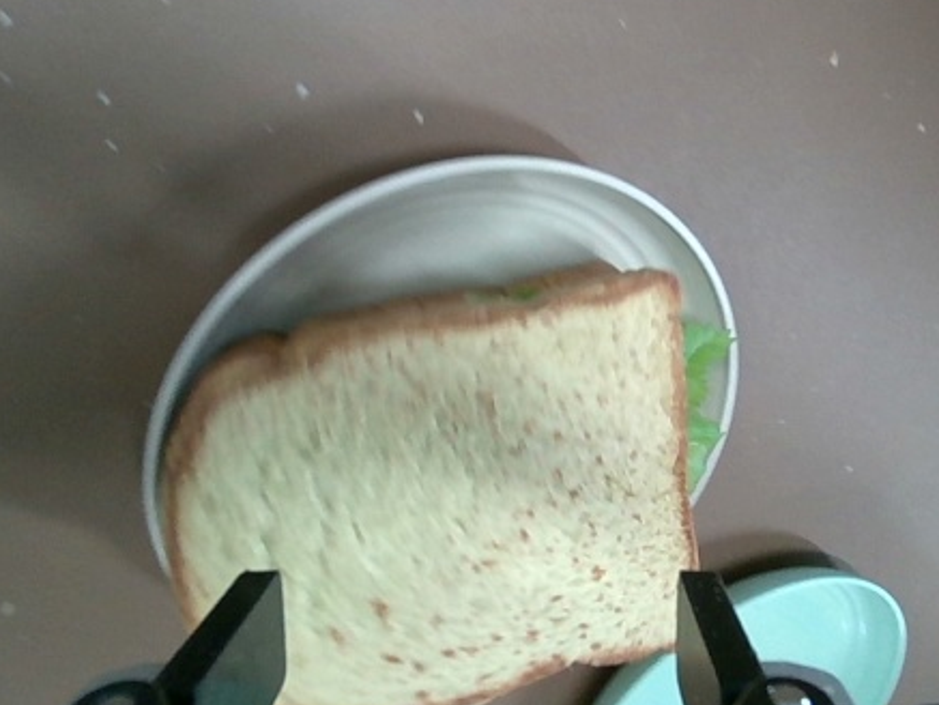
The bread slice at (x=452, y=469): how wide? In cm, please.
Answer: 15.1 centimeters
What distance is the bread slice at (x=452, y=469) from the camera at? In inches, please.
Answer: 9.4 inches
